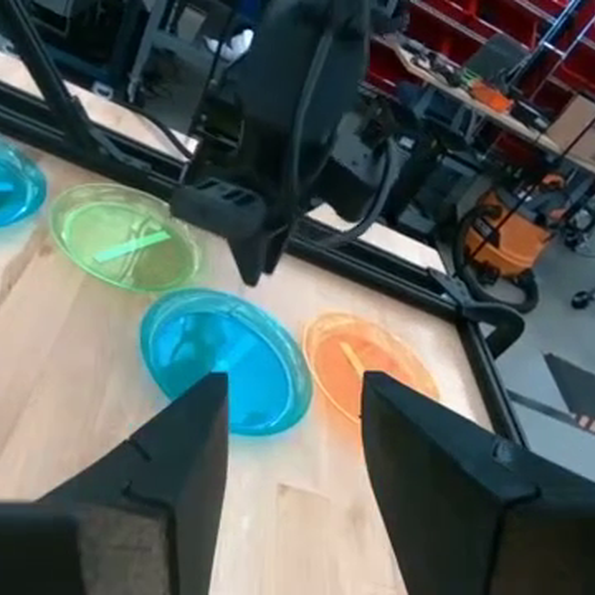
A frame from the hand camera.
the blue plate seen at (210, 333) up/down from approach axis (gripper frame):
138 mm down.
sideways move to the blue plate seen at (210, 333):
38 mm to the left.
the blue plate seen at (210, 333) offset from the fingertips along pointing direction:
340 mm.
